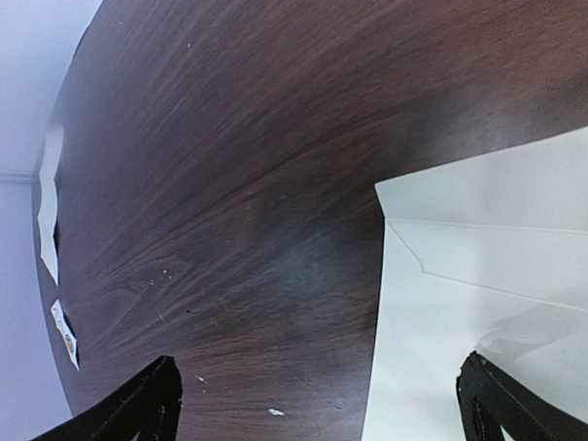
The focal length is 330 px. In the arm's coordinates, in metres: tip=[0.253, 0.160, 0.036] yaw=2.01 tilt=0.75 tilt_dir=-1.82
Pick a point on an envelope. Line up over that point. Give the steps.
Envelope: at (501, 261)
Going straight down, the gripper lands at: (365, 351)
Offset right in the picture ~ 0.048 m
Offset up in the picture ~ 0.036 m
Picture right, in the arm's axes = (cos(yaw), sin(yaw)) = (cos(2.01), sin(2.01)) = (-0.425, 0.905)
Picture up, in the arm's axes = (-sin(yaw), cos(yaw)) = (-0.905, -0.425)
Move = offset right * picture right + offset up * picture up = 0.048 * (-0.425, 0.905) + 0.036 * (-0.905, -0.425) = (-0.053, 0.028) m
Goal = tip + move = (0.253, 0.160) + (-0.053, 0.028) = (0.200, 0.188) m
Distance to move = sqrt((-0.053)**2 + 0.028**2) = 0.060 m
Lined up before moving (within 0.02 m)? 0.060 >= 0.02, so no
